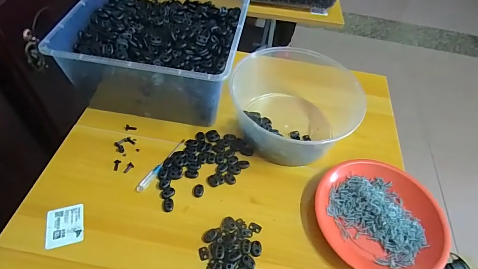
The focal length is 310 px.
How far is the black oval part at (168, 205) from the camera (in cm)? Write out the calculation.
Edge pixels: (167, 198), (167, 212)
Physical size: about 2.2 cm
Apparent size = 212 - 198 = 14 px
Distance from the camera = focal length * physical size / apparent size = 310 * 2.2 / 14 = 48.7 cm
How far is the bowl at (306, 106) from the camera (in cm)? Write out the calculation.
Edge pixels: (232, 100), (366, 100)
Physical size: about 24.1 cm
Apparent size = 366 - 232 = 134 px
Distance from the camera = focal length * physical size / apparent size = 310 * 24.1 / 134 = 55.8 cm
